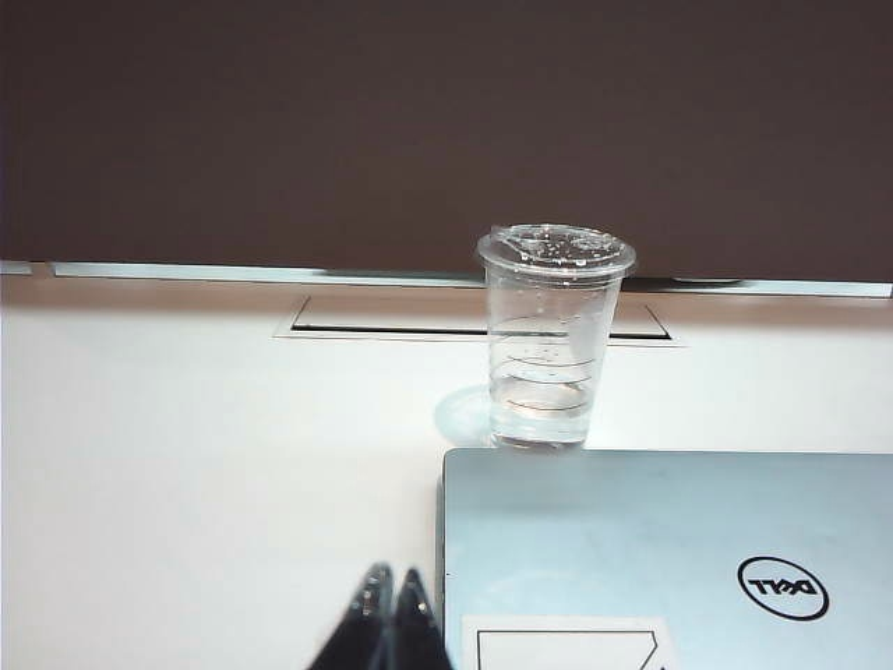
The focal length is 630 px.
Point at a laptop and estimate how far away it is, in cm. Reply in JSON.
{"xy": [684, 559], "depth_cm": 32.0}
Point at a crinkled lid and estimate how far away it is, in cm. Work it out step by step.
Location: (560, 251)
Edges: (477, 251), (634, 251)
Apparent size = 634 - 477 = 157 px
True size: about 9.2 cm
Depth = focal length * true size / apparent size = 630 * 9.2 / 157 = 36.9 cm
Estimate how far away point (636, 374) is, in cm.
54.8
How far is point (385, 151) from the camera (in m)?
0.665
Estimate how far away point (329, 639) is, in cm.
29.2
